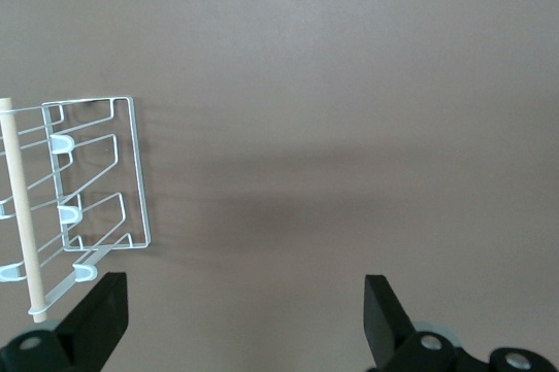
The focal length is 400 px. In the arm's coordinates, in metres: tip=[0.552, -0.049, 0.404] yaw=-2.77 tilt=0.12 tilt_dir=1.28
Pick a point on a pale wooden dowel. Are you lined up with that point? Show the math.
Pale wooden dowel: pixel (22, 207)
Spot straight below the gripper: (286, 121)
Offset right in the image ≈ -0.275 m
Offset up in the image ≈ -0.062 m
Image right, in the arm's axes = (cos(yaw), sin(yaw)) = (cos(-2.77), sin(-2.77)) = (-0.932, -0.363)
Image up, in the arm's axes = (-sin(yaw), cos(yaw)) = (0.363, -0.932)
Move = offset right * image right + offset up * image up = -0.275 * (-0.932, -0.363) + (-0.062) * (0.363, -0.932) = (0.234, 0.158) m
Goal = tip + move = (0.552, -0.049) + (0.234, 0.158) = (0.786, 0.109) m
Distance to move = sqrt(0.234^2 + 0.158^2) = 0.282 m
Lined up (within 0.02 m)? 0.282 >= 0.02, so no
